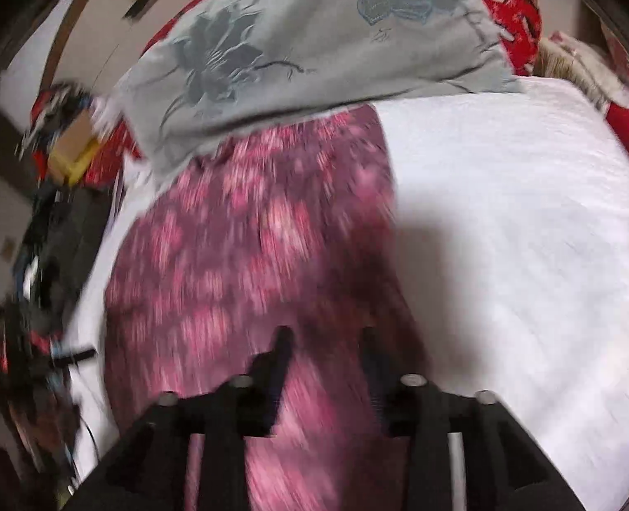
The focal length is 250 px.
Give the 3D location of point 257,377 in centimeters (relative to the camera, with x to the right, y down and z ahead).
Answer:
(-2.0, 4.2, 7.9)

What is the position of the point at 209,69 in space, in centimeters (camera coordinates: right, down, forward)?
(-14.9, -26.5, 26.4)

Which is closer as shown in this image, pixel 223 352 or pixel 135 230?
pixel 223 352

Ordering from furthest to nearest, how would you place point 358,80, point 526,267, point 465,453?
point 358,80, point 526,267, point 465,453

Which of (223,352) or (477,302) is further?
(223,352)

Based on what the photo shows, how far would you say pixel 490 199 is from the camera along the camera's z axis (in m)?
0.15

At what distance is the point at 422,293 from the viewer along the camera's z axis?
0.472ft

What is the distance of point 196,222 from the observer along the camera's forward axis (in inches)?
10.86

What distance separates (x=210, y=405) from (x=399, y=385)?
0.201 feet

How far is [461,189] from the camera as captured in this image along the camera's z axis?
161mm

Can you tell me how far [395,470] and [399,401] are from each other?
0.09 m

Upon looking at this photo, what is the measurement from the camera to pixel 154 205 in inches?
14.18

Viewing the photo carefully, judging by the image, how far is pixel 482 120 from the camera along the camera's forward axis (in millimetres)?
180

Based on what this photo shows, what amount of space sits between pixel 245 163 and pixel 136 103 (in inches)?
11.72

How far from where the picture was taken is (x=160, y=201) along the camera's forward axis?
1.157ft

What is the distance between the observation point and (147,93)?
0.989ft

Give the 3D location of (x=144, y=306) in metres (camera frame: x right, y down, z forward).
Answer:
(-0.212, 0.061, 0.258)

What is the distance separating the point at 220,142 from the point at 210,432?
0.37 metres

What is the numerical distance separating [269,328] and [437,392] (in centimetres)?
13.3

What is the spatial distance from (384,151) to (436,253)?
10.1cm

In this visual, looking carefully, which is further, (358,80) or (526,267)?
(358,80)

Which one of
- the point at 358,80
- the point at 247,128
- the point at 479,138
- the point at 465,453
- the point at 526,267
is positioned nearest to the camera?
the point at 465,453

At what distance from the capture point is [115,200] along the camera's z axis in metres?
0.61
